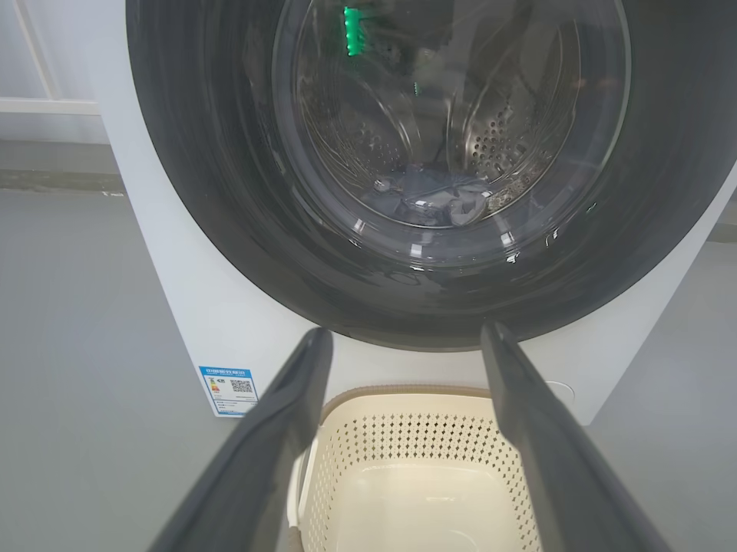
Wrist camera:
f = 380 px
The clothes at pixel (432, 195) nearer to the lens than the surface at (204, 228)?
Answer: No
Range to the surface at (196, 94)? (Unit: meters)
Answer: 0.287
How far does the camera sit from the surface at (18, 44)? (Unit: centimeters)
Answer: 98.5
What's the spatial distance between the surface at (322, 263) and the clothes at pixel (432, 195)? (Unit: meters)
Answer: 0.153
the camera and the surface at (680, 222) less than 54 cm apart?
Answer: Yes
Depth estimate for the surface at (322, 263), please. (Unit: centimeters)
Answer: 35.8
